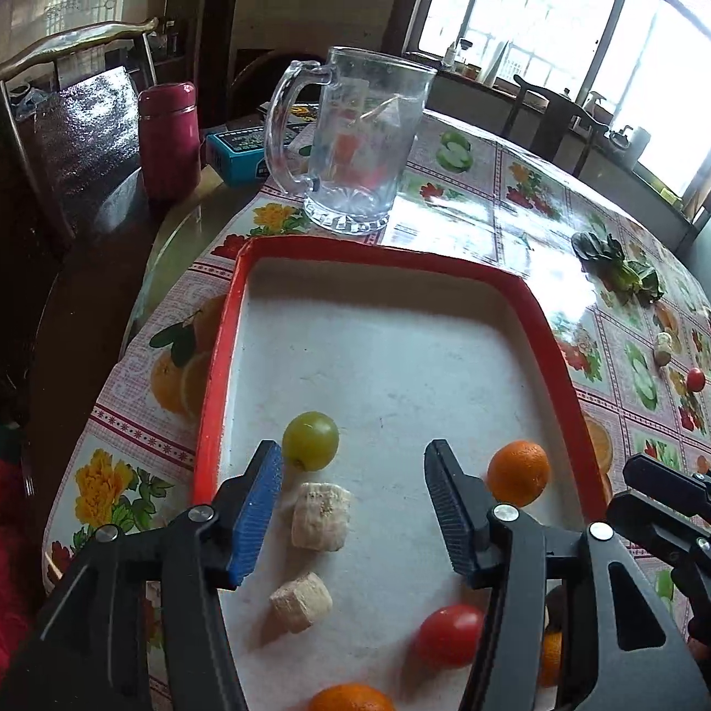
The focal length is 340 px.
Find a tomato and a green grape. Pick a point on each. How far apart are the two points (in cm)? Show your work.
Tomato: pixel (447, 640), depth ~ 9.7 cm
Green grape: pixel (309, 442), depth ~ 14.3 cm
Difference across the image ~ 9.5 cm
Depth difference = 14.3 - 9.7 = 4.6 cm
Straight-line distance = sqrt(difference across the image**2 + depth difference**2) = sqrt(9.5**2 + 4.6**2) = 10.6 cm
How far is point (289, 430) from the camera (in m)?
0.14
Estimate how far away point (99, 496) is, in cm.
12.5
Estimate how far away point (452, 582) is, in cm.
13.4
